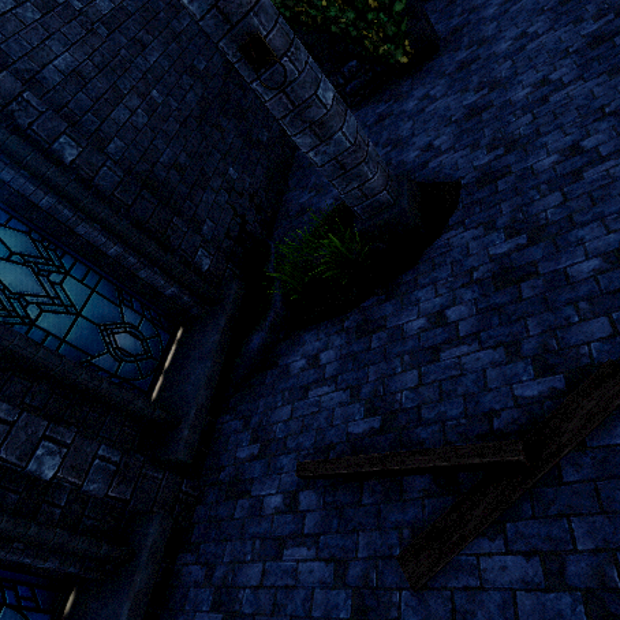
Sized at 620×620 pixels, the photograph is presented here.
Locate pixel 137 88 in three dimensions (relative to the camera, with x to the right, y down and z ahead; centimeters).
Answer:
(-237, -307, 623)

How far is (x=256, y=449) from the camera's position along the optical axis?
4628 mm

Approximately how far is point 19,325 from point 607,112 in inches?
240

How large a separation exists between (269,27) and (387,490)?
384cm

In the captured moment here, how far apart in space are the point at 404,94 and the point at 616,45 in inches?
133

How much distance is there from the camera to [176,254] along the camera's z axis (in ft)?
19.0

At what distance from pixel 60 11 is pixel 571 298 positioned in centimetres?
668

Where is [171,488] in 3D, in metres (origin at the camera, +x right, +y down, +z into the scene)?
(-1.42, 1.85, 4.59)

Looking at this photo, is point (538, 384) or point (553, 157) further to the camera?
point (553, 157)

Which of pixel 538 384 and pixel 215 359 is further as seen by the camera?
pixel 215 359

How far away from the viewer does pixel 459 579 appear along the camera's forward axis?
2664 millimetres

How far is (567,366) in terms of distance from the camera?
2.97 metres

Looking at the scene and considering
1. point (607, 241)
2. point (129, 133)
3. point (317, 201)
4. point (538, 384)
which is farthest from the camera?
point (317, 201)

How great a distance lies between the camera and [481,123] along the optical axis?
540cm

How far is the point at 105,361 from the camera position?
500 centimetres

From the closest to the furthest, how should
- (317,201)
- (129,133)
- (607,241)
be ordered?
(607,241)
(129,133)
(317,201)

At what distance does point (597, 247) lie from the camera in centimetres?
335

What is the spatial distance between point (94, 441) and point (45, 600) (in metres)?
1.34

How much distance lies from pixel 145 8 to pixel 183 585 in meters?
7.86

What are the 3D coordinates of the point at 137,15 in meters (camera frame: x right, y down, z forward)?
(-2.55, -4.39, 6.74)

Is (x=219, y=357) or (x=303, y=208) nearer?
(x=219, y=357)

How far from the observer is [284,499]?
3.98 m

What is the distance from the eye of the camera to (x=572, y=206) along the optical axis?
373cm
